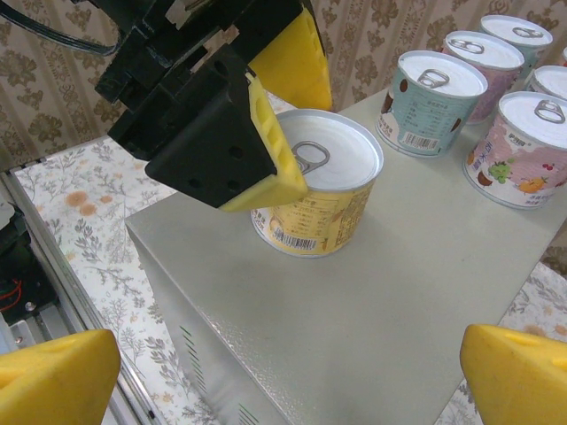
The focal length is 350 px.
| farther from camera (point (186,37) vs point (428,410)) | point (428,410) |
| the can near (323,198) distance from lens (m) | 0.185 |
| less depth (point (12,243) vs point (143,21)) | point (143,21) |
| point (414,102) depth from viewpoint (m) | 0.279 |
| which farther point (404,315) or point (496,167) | point (496,167) |
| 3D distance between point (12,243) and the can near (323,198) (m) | 0.530 |
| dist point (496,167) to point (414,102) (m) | 0.082 |
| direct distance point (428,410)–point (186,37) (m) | 0.210 |
